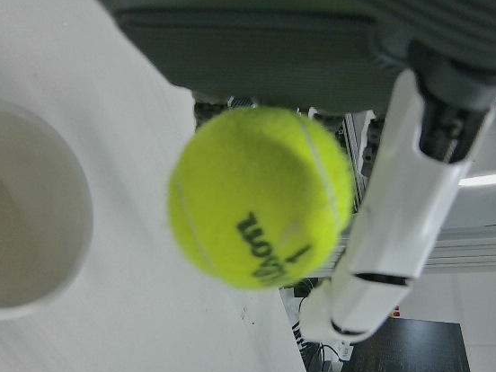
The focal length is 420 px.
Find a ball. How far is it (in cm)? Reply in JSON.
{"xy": [261, 180], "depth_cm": 11.2}
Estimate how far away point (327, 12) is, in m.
0.08
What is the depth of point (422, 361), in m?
1.11
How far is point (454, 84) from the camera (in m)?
0.07
